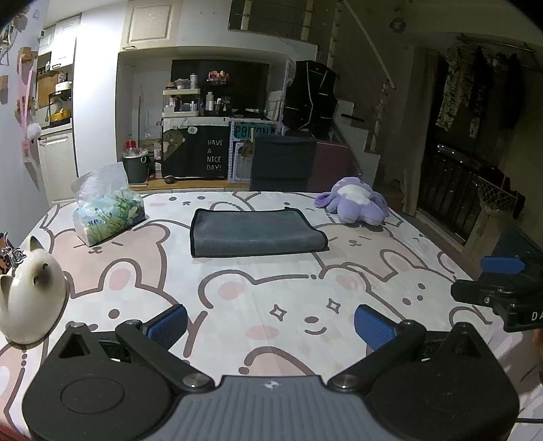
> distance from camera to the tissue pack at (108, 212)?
476 millimeters
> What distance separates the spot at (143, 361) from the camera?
70 millimeters
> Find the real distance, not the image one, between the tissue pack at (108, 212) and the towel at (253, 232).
336 millimeters
